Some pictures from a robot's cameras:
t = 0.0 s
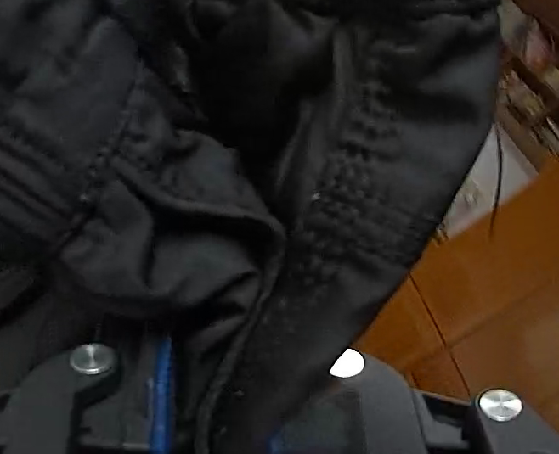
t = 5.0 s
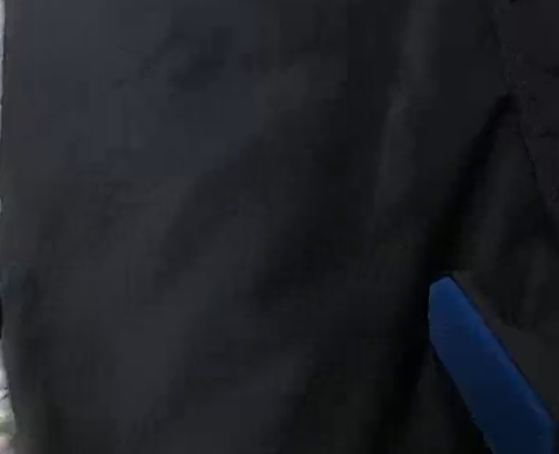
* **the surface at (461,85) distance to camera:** 152 millimeters
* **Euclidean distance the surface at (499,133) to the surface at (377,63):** 47 millimeters
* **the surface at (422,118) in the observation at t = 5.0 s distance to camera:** 146 millimeters
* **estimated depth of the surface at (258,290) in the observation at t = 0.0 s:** 95 millimeters
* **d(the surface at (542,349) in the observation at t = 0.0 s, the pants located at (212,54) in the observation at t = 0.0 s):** 1944 millimeters
